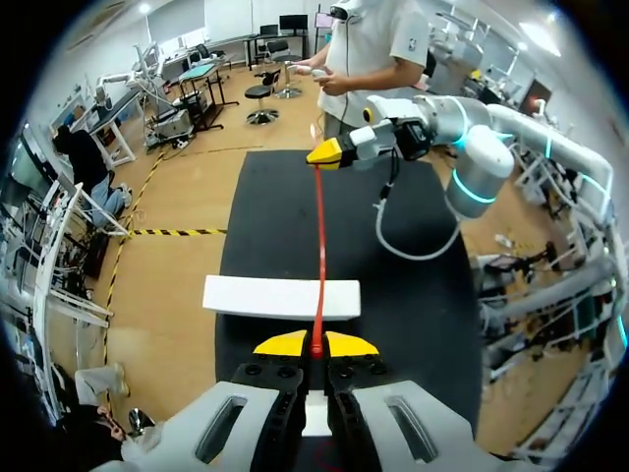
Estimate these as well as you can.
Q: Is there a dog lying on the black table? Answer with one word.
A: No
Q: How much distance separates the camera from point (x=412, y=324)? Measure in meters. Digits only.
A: 0.428
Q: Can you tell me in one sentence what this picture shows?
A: In a lab-like room, a gripper with yellow fingertips and a second yellow-tipped robot arm hold a red cord-like strip stretched over a black table with a white block on it, while a person in a white shirt stands at the far end.
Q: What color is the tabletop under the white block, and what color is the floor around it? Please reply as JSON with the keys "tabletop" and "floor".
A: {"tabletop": "black", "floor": "light brown"}
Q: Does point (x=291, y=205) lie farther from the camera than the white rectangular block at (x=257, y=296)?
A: yes
